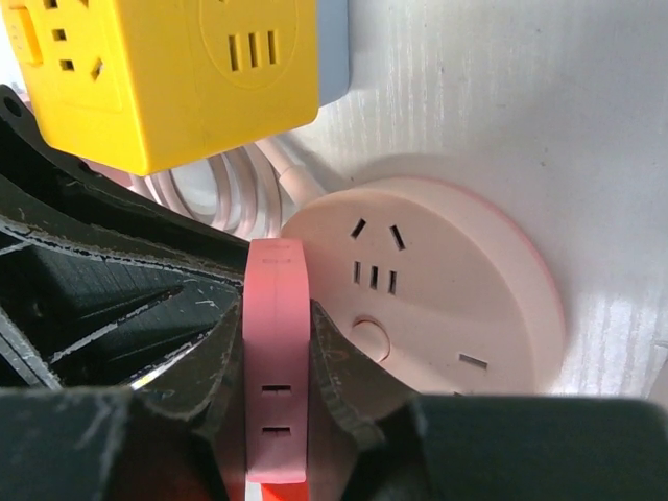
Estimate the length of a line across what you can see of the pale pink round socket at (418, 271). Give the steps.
Physical span ≈ 8.5 cm
Edges: (328, 194), (551, 383)
Span in pixels = √((551 - 328)² + (383 - 194)²) = 292 px
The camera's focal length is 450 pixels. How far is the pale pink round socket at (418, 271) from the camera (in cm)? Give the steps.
Depth = focal length × physical span / span in pixels = 450 × 8.5 / 292 = 13.1 cm
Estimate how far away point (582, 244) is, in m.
0.124
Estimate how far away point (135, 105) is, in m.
0.091
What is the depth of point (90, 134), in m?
0.109
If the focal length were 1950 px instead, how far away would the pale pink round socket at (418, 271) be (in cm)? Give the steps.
Depth = focal length × physical span / span in pixels = 1950 × 8.5 / 292 = 56.8 cm
